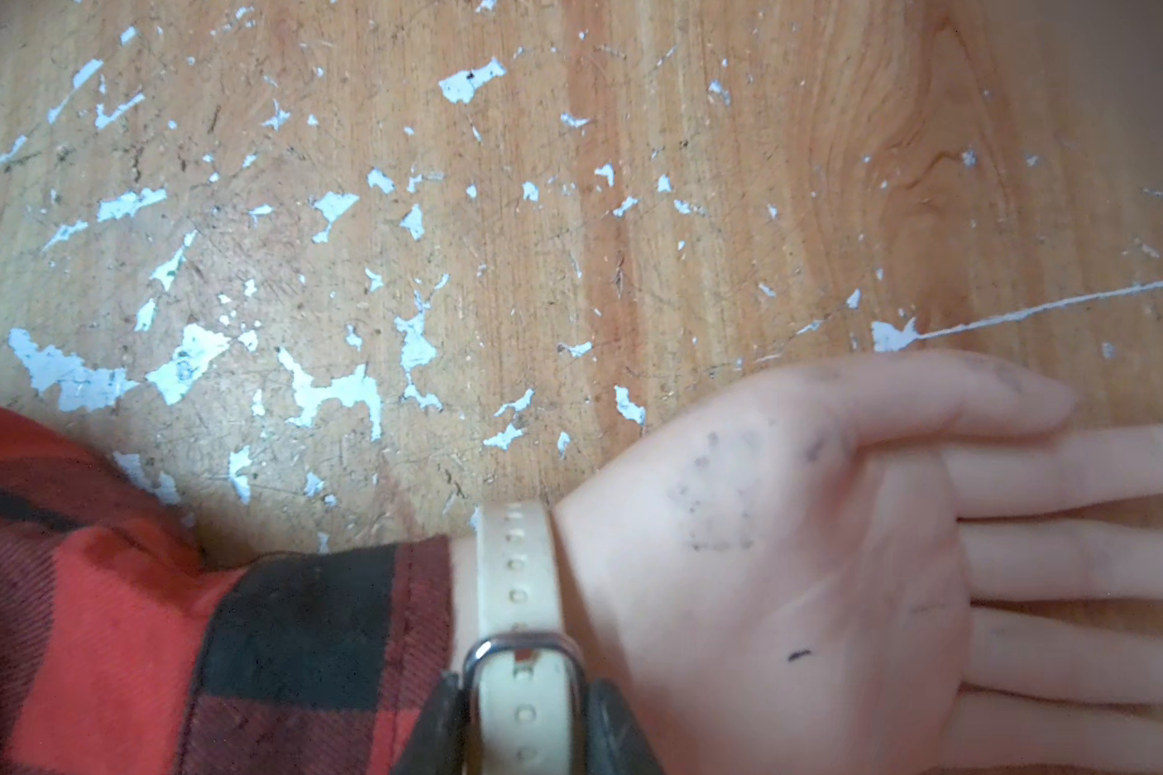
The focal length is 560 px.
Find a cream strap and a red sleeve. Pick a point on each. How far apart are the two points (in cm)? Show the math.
Cream strap: at (521, 665), depth ~ 8.4 cm
Red sleeve: at (64, 719), depth ~ 8.9 cm
Gap in the image plane ~ 7.4 cm
Depth gap = 8.9 - 8.4 = 0.5 cm
Distance = sqrt(gap in the image plane**2 + depth gap**2) = sqrt(7.4**2 + 0.5**2) = 7.4 cm
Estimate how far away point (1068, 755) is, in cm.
13.6
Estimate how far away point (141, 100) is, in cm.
16.7
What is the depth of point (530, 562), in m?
0.10
